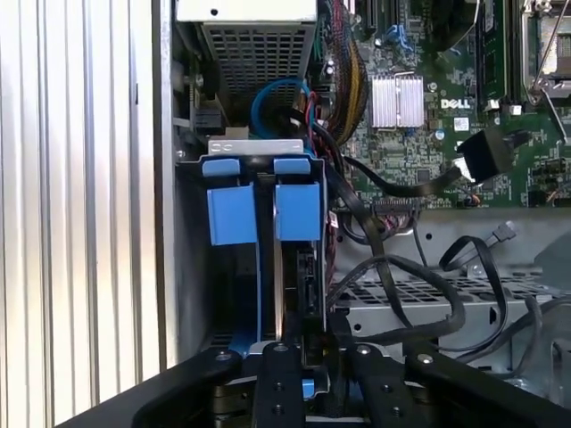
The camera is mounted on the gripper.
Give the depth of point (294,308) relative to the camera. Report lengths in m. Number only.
0.169

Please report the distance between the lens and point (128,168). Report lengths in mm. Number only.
319

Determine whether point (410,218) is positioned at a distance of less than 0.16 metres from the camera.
No.

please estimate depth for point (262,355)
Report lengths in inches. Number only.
4.4

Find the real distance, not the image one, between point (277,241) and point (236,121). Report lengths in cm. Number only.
11.9

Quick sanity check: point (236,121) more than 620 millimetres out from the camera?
No.

